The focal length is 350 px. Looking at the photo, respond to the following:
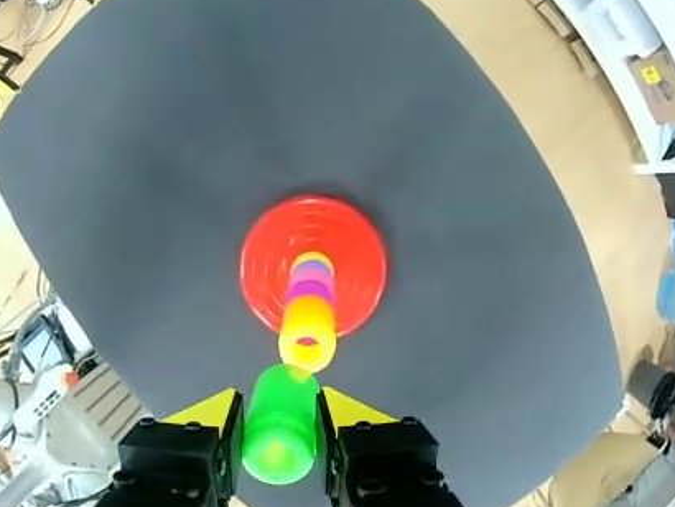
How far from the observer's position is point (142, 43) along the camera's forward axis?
36.1cm

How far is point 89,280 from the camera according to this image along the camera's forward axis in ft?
1.32

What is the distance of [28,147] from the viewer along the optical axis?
365mm

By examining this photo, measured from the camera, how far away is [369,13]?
377mm

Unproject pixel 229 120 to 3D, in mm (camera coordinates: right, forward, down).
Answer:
(-126, 387, -163)

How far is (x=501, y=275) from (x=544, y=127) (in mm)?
1047

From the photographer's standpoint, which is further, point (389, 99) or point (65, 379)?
point (65, 379)

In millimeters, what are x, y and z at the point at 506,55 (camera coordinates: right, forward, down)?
(683, 1084, -768)

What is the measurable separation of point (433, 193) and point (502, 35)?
117.3 centimetres

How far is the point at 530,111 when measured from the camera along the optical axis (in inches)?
43.83

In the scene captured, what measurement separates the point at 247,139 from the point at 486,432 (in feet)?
1.80

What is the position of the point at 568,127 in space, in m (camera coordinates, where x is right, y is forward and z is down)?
(0.952, 1.115, -0.508)

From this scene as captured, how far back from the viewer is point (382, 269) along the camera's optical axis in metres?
0.40

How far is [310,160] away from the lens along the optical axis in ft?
1.31

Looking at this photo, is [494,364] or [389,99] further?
[494,364]

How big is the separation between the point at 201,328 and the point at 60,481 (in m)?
0.41

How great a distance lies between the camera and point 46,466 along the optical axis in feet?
1.10

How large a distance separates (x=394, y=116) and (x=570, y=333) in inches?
16.49

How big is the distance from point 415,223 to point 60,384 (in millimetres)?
614

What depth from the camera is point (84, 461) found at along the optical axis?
398 mm

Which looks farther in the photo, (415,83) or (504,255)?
(504,255)
